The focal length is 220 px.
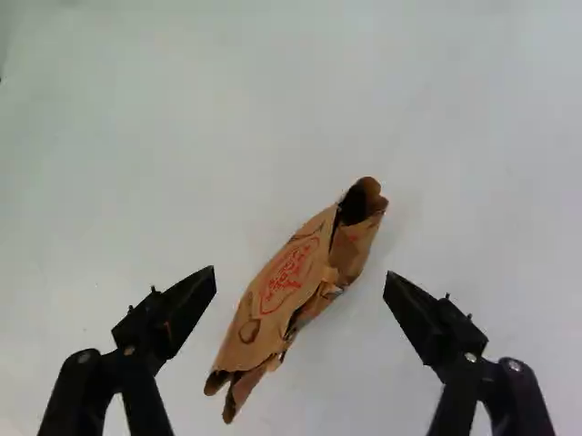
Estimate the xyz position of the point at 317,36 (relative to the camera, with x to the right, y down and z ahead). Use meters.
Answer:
(0.058, -0.644, 0.738)

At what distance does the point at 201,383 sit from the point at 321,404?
36.7 centimetres

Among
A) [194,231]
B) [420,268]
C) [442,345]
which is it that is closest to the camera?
[442,345]

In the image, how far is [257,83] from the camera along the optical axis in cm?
74.5

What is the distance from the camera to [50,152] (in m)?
0.84

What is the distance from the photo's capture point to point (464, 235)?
60.6cm

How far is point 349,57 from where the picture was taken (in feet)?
2.35

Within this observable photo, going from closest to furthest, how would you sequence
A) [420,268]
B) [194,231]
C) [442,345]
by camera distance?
1. [442,345]
2. [420,268]
3. [194,231]

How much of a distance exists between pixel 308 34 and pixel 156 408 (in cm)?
98.5

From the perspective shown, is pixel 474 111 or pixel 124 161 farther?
pixel 124 161

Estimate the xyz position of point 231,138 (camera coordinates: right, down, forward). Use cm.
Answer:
(-23.2, -29.4, 73.3)

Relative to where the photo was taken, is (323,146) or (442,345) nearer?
(442,345)

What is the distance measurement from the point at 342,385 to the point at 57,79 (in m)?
1.59

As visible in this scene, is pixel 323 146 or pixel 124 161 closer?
pixel 323 146

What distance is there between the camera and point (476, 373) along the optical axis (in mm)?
101

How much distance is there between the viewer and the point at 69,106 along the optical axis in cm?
85.4

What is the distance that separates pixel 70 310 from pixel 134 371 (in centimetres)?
101.4

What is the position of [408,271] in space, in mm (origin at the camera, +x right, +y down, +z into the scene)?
(305, 127, 614)

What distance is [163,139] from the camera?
0.77 m

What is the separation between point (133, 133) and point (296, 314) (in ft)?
2.96

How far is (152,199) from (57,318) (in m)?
0.56

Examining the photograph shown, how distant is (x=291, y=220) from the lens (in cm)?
67.2

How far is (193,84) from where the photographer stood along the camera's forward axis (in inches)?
30.66
